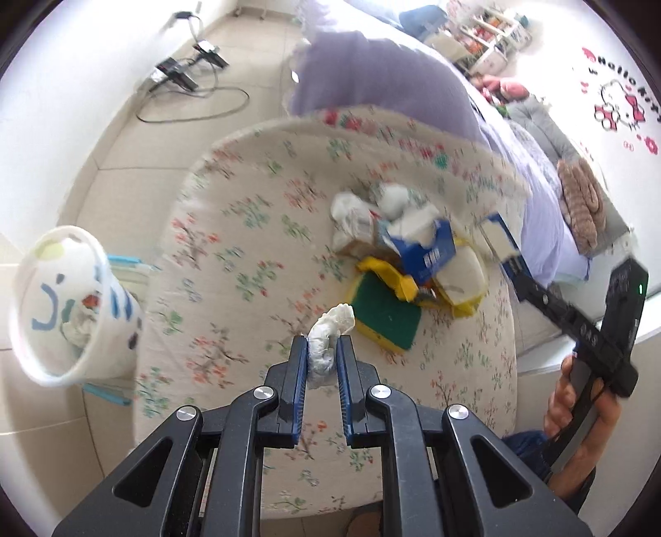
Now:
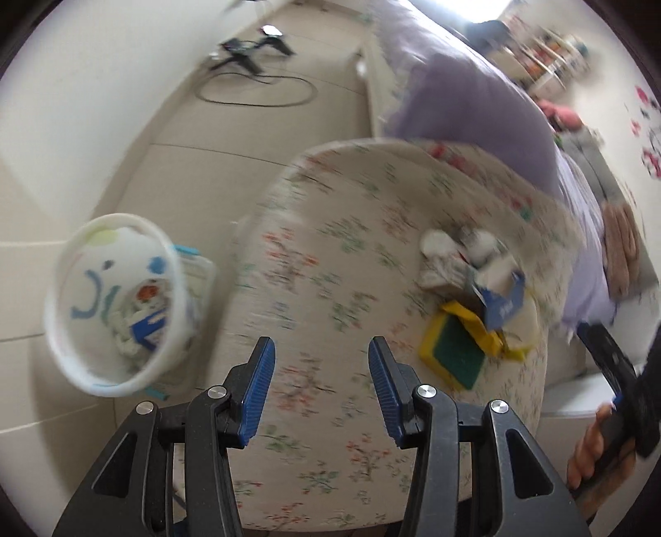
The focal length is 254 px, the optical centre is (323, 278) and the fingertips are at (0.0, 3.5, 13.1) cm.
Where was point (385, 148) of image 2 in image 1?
[281, 127]
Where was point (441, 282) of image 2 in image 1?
[348, 240]
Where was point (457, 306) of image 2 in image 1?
[371, 260]
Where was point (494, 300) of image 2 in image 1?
[411, 248]
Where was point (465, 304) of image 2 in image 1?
[379, 257]
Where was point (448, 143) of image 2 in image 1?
[341, 108]
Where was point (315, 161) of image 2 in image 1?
[221, 153]
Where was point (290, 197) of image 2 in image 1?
[195, 187]
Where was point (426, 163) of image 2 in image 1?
[320, 132]
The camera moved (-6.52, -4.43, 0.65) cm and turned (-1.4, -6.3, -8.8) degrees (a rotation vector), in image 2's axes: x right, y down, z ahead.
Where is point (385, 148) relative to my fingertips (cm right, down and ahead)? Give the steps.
Match in image 1: (281, 127)
Lens distortion: too large to triangulate
Estimated depth ≈ 25.7 cm
Right of the camera ≈ 7.1 cm
Down from the camera ≈ -14.9 cm
Offset = (right, down, depth) - fingertips = (7.1, -14.9, 25.7) - (0.0, 3.5, 13.1) = (7.1, -18.4, 12.6) cm
If I closed now, would that point be between the fingertips? no
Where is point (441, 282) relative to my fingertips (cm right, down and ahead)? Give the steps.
Match in image 1: (348, 240)
Lens distortion: too large to triangulate
Estimated depth ≈ 25.5 cm
Right of the camera ≈ 12.8 cm
Down from the camera ≈ 0.5 cm
Offset = (right, down, depth) - fingertips = (12.8, 0.5, 25.5) - (0.0, 3.5, 13.1) = (12.8, -3.0, 12.4) cm
If I closed now, would that point be between the fingertips? no
